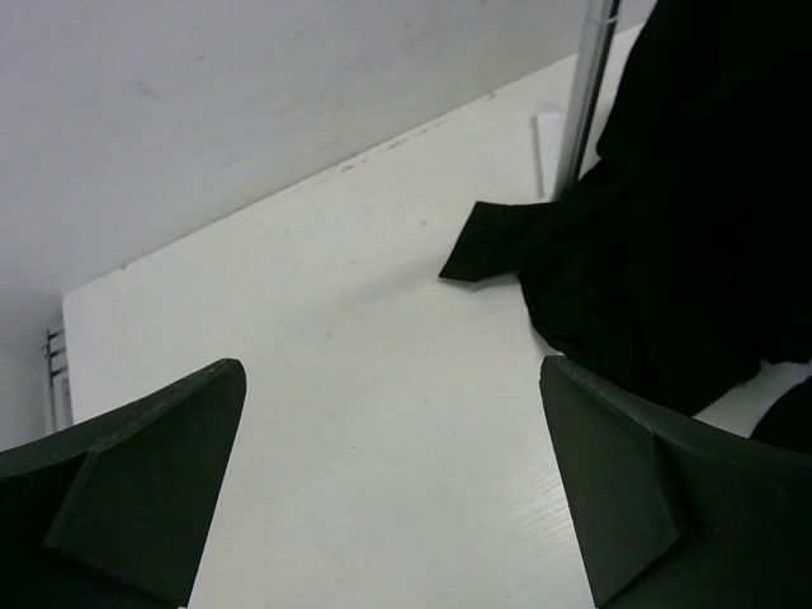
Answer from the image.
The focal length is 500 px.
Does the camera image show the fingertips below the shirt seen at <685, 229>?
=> yes
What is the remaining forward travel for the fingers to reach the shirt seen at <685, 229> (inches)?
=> 11
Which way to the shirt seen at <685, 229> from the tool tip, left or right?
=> right
